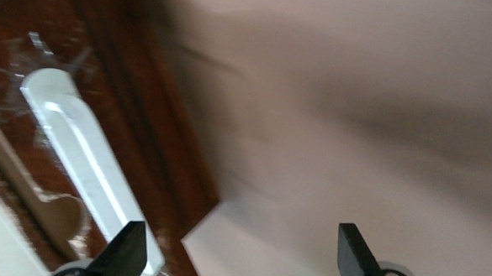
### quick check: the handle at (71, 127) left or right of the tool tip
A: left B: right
A: left

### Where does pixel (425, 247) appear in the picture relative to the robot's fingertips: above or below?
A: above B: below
B: below

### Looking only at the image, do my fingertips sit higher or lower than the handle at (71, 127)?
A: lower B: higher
A: lower

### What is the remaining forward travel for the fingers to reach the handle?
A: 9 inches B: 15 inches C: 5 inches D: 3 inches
C: 5 inches

